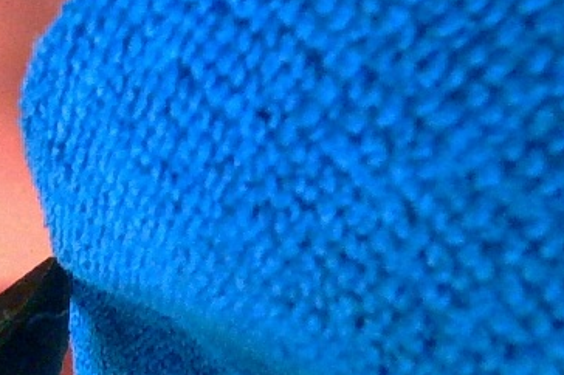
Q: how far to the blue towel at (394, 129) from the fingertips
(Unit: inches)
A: 1.8 in in a straight line.
